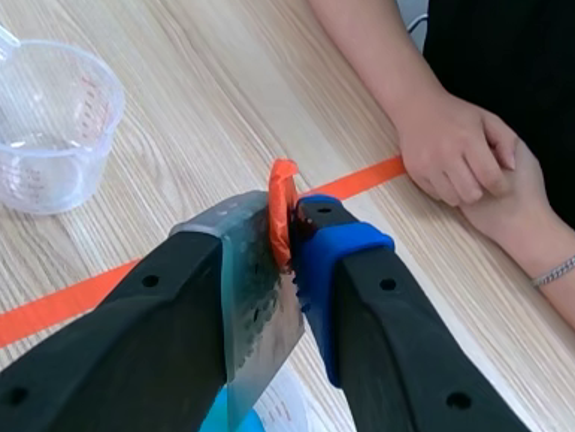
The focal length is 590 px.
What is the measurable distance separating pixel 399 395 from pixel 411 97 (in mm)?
509

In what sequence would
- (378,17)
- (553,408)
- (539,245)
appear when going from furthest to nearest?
(378,17) > (539,245) > (553,408)

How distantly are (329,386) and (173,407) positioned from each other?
343 mm

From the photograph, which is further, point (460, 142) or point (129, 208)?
point (460, 142)

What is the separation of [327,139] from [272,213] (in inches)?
16.90

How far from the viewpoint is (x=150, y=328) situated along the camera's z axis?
83 millimetres

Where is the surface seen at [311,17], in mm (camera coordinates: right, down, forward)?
(26, -217, 633)

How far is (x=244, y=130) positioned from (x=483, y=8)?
26.9 centimetres

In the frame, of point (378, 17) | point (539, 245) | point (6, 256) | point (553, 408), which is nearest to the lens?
point (6, 256)

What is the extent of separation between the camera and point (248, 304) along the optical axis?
0.396 feet

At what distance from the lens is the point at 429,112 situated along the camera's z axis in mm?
529

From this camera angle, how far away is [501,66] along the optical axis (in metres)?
0.568

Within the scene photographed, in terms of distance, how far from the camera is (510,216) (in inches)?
20.64

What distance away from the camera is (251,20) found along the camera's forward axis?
23.51 inches

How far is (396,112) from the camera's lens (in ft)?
1.846

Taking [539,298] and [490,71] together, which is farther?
[490,71]

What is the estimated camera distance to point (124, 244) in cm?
42.6

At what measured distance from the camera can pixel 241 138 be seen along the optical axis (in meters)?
0.513

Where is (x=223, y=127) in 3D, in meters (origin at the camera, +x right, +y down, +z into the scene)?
(-0.055, -0.076, 0.512)

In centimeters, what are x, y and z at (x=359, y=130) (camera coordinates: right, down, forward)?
(7.0, -8.3, 56.9)

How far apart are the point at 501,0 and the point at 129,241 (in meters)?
0.407

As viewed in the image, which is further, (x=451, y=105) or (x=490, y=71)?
(x=490, y=71)
